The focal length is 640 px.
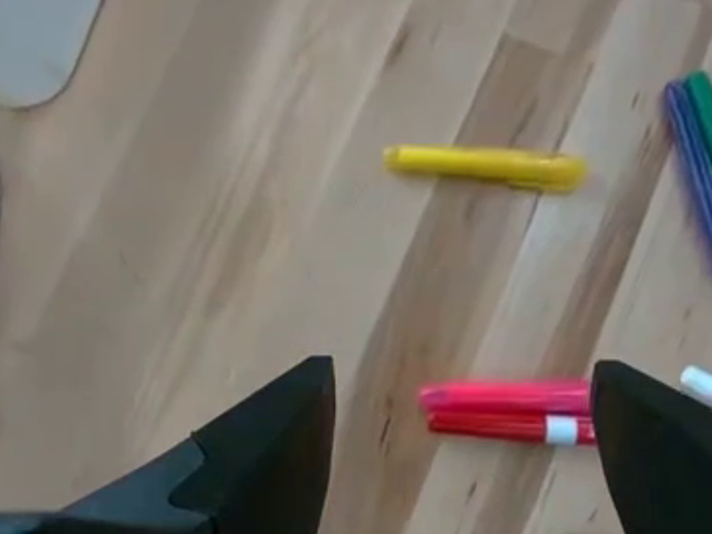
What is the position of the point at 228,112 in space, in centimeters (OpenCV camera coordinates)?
(-5.6, -6.9, 29.3)

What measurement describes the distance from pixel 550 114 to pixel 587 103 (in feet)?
0.058

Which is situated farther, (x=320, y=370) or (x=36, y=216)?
(x=36, y=216)

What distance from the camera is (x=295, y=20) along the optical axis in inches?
11.73

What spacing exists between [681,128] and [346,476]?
0.203 metres

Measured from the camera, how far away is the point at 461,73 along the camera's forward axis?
0.929 ft

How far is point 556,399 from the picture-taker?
0.804 feet

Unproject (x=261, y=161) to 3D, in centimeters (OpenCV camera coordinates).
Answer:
(-4.1, -4.6, 28.7)

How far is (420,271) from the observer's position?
0.269 m

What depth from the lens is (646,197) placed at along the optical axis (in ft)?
0.862

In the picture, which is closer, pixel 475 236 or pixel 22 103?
pixel 475 236

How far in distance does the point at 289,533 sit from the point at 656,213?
234 mm

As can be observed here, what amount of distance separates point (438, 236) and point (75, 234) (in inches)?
6.27

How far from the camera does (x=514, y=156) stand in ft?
0.867

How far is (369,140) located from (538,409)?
0.136 m

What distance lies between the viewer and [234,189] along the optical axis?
0.939 feet

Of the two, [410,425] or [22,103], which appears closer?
[410,425]

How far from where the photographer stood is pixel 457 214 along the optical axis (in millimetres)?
272

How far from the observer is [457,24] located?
0.944 feet

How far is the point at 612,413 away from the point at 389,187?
0.635 feet

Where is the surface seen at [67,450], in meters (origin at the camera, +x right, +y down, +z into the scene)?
(-0.119, 0.077, 0.274)

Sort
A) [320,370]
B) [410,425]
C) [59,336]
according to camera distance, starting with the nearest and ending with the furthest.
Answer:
[320,370], [410,425], [59,336]

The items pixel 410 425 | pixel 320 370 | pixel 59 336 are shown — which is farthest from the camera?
pixel 59 336
